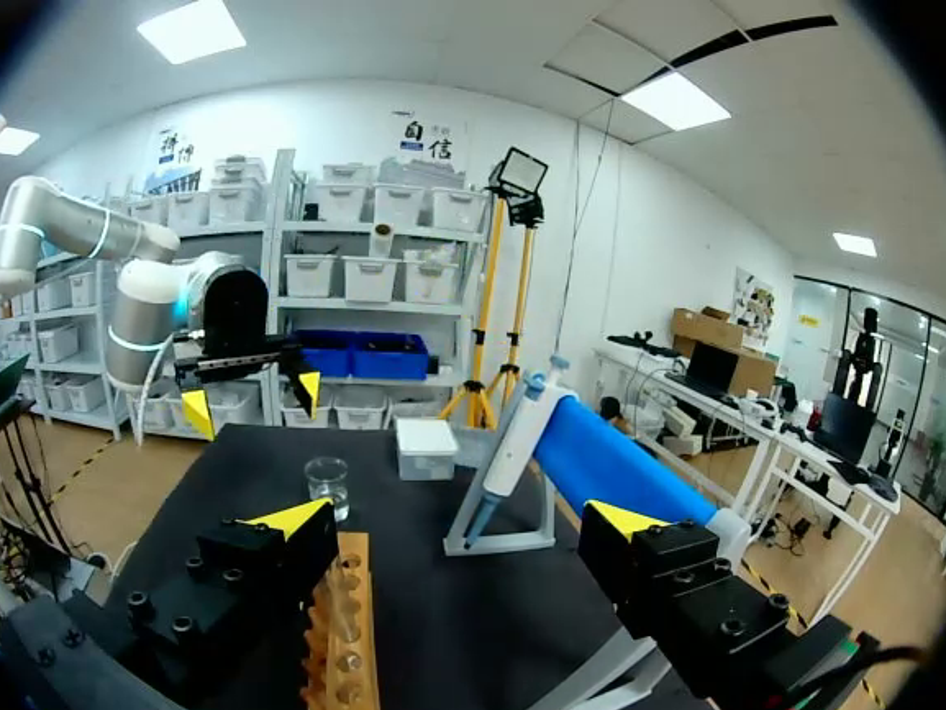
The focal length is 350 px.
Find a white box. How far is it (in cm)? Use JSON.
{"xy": [425, 446], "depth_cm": 61.1}
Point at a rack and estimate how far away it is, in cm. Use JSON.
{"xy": [341, 648], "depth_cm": 20.7}
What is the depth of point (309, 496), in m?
0.520
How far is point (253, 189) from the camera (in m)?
1.510
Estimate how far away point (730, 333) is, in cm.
274.8
